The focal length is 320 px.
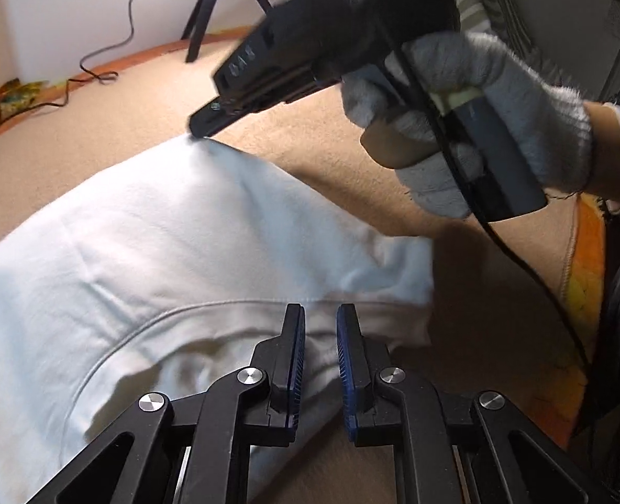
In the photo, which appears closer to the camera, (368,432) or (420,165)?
(368,432)

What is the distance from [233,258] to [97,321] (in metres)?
0.067

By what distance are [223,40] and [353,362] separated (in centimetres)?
50.9

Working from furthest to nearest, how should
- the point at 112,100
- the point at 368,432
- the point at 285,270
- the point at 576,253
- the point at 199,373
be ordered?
1. the point at 112,100
2. the point at 576,253
3. the point at 285,270
4. the point at 199,373
5. the point at 368,432

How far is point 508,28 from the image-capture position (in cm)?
65.7

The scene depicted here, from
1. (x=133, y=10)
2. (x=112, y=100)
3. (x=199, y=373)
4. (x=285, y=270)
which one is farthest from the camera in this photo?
(x=133, y=10)

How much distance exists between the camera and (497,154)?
126 mm

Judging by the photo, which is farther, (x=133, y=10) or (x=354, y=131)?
(x=133, y=10)

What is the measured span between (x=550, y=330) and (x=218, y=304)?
192 mm

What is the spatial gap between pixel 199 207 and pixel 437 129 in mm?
121

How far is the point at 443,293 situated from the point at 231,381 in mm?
132

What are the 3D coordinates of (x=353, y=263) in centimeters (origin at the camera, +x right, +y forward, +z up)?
(2.0, 14.6, -0.5)

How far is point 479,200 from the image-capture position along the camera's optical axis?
137 mm

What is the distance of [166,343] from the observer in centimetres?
10.7

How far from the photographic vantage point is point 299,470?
0.355 ft

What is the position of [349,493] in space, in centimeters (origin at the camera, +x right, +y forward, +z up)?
(1.5, 10.2, -9.9)

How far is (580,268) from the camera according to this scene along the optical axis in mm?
188

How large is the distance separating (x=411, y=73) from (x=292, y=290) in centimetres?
11.0

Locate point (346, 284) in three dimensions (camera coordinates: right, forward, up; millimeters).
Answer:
(16, 140, -15)

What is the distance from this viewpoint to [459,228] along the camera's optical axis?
20.0 cm

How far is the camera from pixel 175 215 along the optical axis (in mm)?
148

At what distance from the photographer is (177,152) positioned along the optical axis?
0.184 metres

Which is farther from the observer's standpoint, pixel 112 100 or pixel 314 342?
pixel 112 100
